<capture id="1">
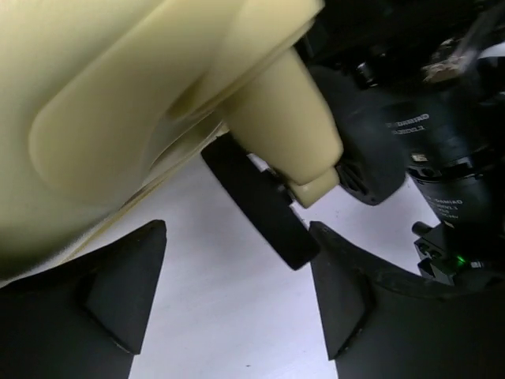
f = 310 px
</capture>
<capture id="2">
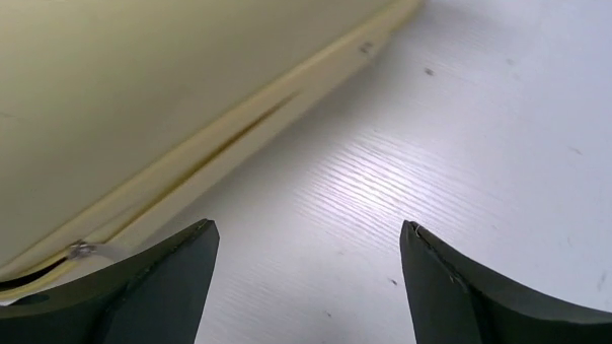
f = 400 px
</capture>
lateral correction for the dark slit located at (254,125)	Left by 4.1 cm.
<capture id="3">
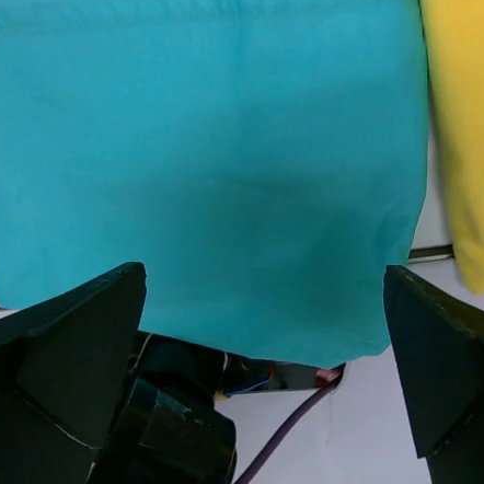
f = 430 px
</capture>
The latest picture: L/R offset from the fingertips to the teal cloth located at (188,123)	Left by 4.4 cm.
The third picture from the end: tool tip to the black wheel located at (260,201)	4.9 cm.
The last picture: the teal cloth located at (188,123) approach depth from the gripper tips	11.0 cm.
